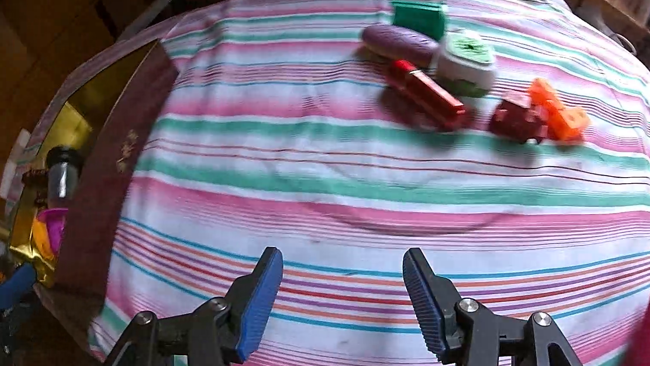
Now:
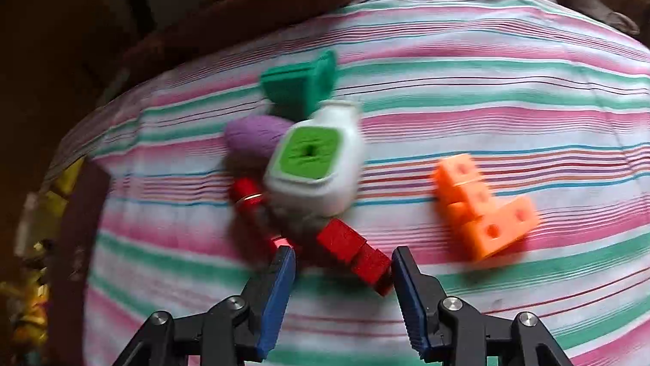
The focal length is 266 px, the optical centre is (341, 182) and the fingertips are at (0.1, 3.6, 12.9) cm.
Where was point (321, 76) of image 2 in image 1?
[443, 16]
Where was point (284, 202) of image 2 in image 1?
[455, 75]
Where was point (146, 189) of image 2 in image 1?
[246, 74]
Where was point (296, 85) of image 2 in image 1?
[427, 15]
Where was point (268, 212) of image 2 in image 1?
[436, 82]
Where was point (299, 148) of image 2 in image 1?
[462, 44]
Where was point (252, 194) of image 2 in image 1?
[418, 70]
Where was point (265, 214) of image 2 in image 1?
[435, 83]
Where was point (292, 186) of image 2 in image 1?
[468, 62]
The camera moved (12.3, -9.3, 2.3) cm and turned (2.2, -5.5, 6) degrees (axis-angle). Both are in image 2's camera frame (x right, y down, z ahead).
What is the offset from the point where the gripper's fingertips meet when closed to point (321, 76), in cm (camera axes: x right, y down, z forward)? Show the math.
Same point in image 1: (443, 16)
Lens distortion: too large to triangulate
Depth ≈ 19.0 cm
Right of the camera ≈ -1.5 cm
Down from the camera ≈ -8.0 cm
Offset = (right, down, depth) − fingertips = (-1.5, -8.0, 19.0) − (0.1, 3.6, 12.9) = (-1.6, -11.6, 6.1) cm
Would closing now pinch that exact spot? no
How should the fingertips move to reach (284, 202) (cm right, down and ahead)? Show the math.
Same point in image 1: (455, 75)
Lens distortion: too large to triangulate
Depth ≈ 14.0 cm
Right of the camera = (x − centre x) × depth / focal length = (284 − 341) × 14.0 / 266 = -3.0 cm
Down from the camera = (y − centre y) × depth / focal length = (202 − 182) × 14.0 / 266 = 1.1 cm
Offset = (right, down, depth) − fingertips = (-3.0, 1.1, 14.0) − (0.1, 3.6, 12.9) = (-3.1, -2.5, 1.1) cm
Would closing now pinch that exact spot? no
